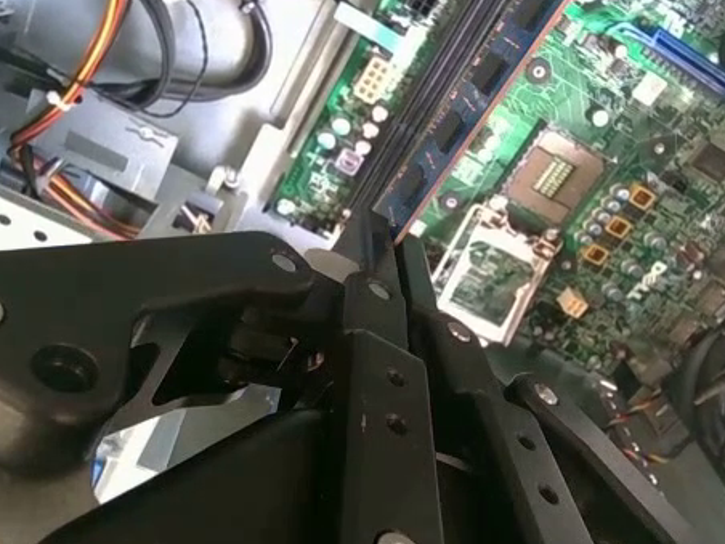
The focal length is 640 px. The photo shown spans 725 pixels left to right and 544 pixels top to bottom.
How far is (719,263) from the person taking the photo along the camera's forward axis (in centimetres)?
34.6

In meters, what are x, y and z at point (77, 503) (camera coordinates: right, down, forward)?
(-0.030, 0.024, 0.066)

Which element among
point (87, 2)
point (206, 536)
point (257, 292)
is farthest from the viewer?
point (87, 2)

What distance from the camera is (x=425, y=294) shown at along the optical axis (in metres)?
0.134

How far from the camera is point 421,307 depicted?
128mm

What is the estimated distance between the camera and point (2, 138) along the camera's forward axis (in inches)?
10.14

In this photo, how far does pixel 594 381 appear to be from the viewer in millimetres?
385

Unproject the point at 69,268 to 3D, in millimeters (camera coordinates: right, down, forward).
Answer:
(-38, 0, 82)

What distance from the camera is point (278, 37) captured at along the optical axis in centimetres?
30.1

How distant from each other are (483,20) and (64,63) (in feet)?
0.651

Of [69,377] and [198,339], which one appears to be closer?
[69,377]

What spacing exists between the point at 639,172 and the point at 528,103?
0.070 meters

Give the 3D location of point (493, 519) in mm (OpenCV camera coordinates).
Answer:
(17, 31, 80)

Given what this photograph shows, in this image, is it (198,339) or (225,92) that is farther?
(225,92)

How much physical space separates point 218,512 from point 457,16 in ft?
0.855

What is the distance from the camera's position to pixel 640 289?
35.5cm

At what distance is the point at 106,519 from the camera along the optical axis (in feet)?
0.197

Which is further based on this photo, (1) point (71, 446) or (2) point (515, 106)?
(2) point (515, 106)

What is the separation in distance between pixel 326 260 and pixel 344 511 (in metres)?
0.072

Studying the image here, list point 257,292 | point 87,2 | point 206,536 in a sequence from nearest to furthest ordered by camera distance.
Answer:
point 206,536 < point 257,292 < point 87,2

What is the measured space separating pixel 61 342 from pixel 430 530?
45 millimetres

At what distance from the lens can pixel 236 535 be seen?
0.065 metres

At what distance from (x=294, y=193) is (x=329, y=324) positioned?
222 millimetres
